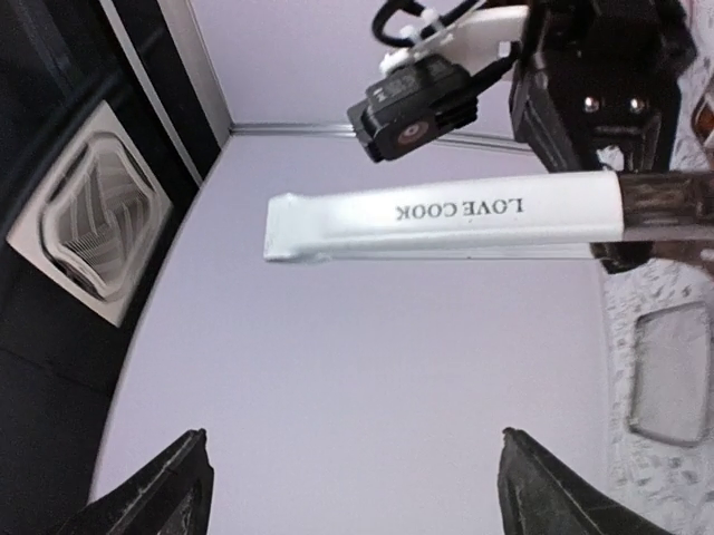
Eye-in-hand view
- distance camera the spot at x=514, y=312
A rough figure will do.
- The depth of the spot at x=514, y=312 is 676 mm.
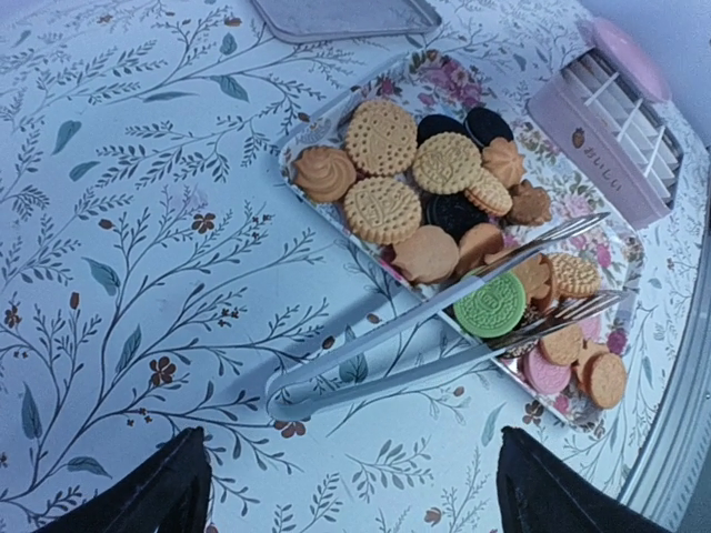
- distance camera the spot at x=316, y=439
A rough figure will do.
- The depth of the spot at x=316, y=439 is 191 mm.
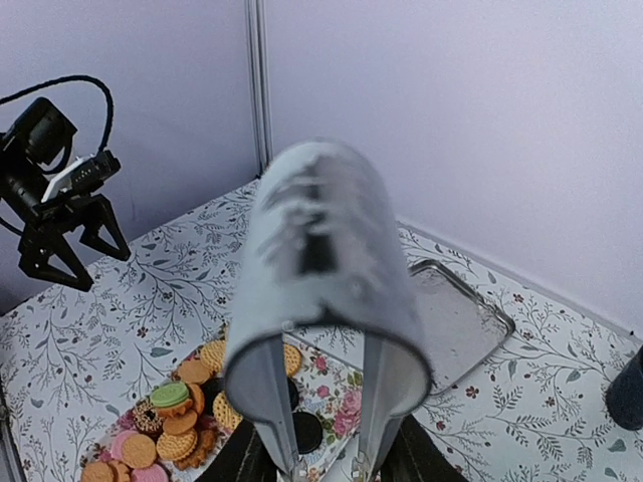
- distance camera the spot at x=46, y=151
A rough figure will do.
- The depth of the spot at x=46, y=151 is 302 mm.
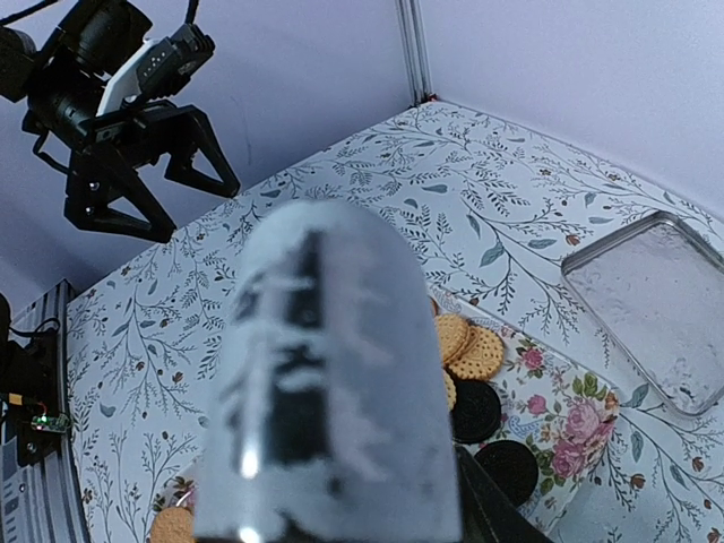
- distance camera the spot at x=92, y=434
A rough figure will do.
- The depth of the spot at x=92, y=434 is 289 mm.
